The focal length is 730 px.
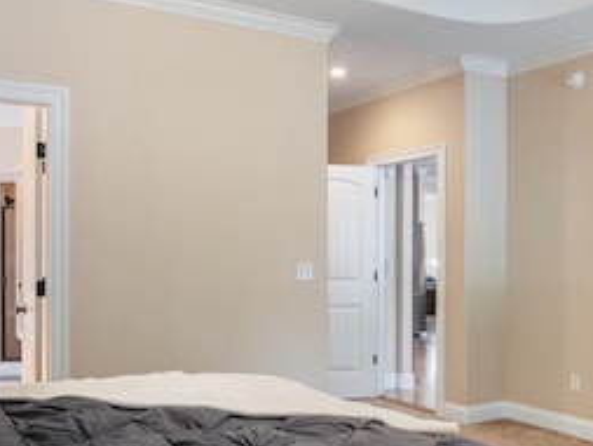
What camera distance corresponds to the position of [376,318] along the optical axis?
20.7 feet

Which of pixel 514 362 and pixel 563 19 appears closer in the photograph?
pixel 563 19

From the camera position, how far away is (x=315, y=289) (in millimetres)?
4470

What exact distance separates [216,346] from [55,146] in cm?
138

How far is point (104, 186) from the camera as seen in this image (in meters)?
3.87

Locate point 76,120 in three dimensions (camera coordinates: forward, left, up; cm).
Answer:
(380, 112, 51)

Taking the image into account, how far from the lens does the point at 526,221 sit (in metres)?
5.20

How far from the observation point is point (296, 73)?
4479 millimetres

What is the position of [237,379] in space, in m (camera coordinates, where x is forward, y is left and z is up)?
(2.66, 0.21, -0.57)

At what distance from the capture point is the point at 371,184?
627cm

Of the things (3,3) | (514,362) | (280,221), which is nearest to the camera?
(3,3)

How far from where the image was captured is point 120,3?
155 inches

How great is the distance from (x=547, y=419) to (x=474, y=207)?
5.08 ft

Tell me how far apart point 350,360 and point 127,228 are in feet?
9.32

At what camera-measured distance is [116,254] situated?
3.89m

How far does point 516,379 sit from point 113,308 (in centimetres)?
296

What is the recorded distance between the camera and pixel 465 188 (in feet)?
17.3

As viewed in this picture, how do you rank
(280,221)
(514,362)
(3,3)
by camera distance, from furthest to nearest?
(514,362) → (280,221) → (3,3)

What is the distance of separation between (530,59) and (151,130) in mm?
2780

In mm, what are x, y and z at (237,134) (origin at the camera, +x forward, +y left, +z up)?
(4264, 335, 499)

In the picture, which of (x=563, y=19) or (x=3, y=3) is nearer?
(x=3, y=3)

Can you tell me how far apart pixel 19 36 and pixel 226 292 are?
170 cm

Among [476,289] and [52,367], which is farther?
[476,289]
